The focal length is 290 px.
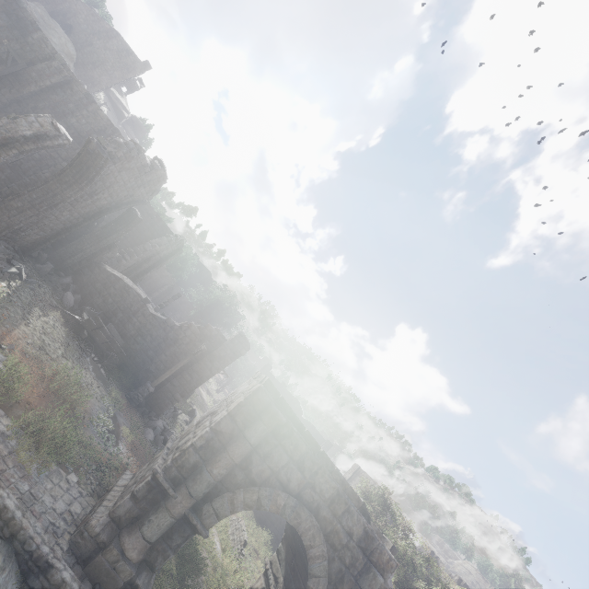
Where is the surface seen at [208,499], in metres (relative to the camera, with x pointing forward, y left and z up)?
(8.16, 2.38, -5.67)

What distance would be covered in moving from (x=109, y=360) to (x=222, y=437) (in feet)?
31.9

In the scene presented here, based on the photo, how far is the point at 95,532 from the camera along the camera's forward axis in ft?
23.6

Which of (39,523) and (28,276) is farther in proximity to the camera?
(28,276)

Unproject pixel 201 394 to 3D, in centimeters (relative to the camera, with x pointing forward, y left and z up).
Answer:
(4103, 1301, -1391)

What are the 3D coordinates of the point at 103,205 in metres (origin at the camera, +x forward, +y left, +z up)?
(13.85, 8.98, 4.18)

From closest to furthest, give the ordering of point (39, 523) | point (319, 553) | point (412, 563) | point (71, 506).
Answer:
point (39, 523), point (71, 506), point (319, 553), point (412, 563)

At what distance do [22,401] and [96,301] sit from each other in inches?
384

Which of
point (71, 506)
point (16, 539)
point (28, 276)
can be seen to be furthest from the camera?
point (28, 276)

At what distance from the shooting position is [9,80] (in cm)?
1675

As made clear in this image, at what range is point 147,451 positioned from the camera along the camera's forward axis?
13648 millimetres

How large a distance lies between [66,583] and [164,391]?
39.3 feet

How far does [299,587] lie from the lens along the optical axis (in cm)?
864

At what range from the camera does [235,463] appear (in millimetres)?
8320

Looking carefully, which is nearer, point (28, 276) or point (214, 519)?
point (214, 519)

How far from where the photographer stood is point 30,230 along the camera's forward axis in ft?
39.8

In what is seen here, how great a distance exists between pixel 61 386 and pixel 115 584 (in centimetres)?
619

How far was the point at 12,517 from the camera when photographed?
6.20 meters

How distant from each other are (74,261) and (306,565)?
1792 centimetres

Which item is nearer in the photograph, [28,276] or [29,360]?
[29,360]

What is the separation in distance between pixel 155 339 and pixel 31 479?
1110 centimetres

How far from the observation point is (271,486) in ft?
28.2

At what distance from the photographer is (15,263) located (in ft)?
39.2
